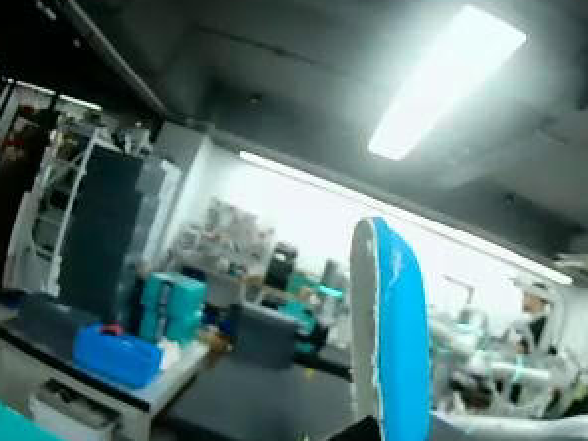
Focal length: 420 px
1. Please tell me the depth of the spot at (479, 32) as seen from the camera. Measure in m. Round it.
Around 1.52 metres.
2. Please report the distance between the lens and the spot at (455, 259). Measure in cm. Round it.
589 centimetres.
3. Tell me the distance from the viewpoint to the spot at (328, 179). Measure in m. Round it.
Looks like 6.45 metres.
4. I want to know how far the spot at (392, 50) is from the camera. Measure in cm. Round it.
The spot at (392, 50) sits about 361 centimetres away.
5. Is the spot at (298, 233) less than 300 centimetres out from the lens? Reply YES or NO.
NO
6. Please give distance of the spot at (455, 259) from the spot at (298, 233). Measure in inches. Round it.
Around 97 inches.
